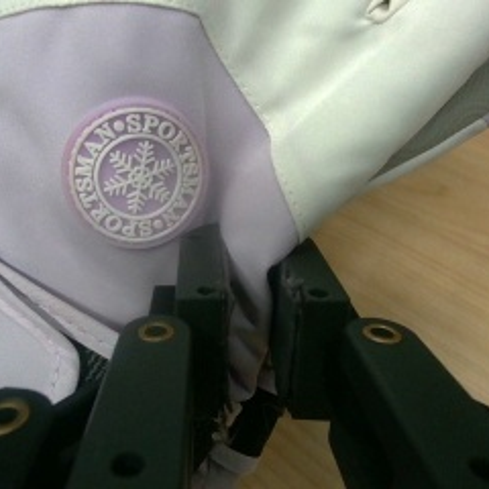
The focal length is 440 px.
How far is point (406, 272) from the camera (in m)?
0.196
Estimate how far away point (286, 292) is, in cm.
8.2
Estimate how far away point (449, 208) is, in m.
0.210
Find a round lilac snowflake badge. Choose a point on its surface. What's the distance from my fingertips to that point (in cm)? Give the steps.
Where the fingertips would meet: at (233, 270), depth ~ 11.2 cm
Round lilac snowflake badge: at (137, 172), depth ~ 8.6 cm
Ahead = object depth - fingertip depth = 8.6 - 11.2 = -2.6 cm
Right of the fingertips ~ -2.1 cm
Down from the fingertips ~ -2.0 cm
Straight-line distance = sqrt(ahead**2 + right**2 + down**2) = sqrt((-2.6)**2 + (-2.1)**2 + (-2.0)**2) = 3.9 cm
